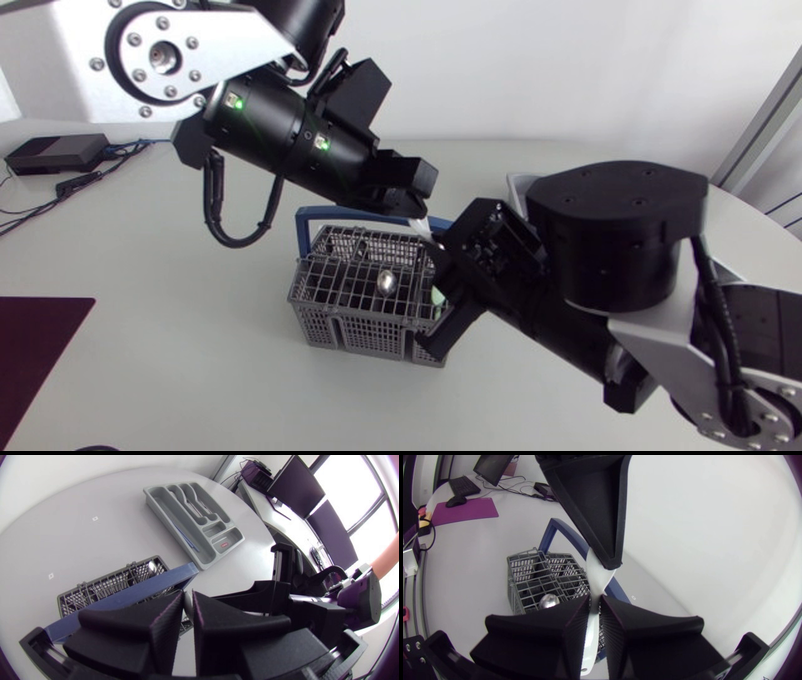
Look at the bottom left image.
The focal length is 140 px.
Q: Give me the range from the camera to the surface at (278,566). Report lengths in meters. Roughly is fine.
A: Around 0.13 m.
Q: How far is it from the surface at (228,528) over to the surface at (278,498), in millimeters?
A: Close to 859 mm.
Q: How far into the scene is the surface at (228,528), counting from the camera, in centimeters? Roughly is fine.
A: Looks like 54 cm.
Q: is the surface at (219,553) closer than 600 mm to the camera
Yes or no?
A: Yes.
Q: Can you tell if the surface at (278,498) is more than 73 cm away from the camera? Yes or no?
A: Yes.
